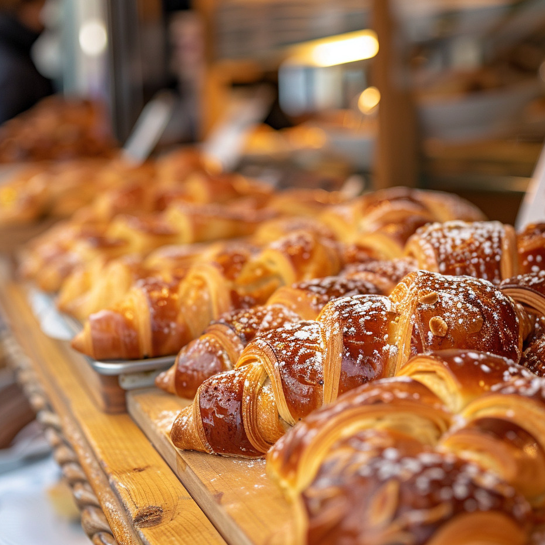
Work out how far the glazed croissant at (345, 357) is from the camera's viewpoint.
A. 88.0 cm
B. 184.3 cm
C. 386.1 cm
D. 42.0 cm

D

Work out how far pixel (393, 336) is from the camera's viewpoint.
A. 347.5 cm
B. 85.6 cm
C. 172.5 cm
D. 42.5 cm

D

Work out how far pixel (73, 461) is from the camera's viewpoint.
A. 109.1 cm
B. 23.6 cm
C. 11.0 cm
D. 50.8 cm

D

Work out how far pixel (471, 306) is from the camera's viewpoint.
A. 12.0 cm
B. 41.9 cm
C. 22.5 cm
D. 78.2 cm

B

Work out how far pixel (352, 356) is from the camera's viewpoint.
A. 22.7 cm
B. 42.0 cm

B

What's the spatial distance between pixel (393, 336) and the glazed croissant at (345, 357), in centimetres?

2.1 cm

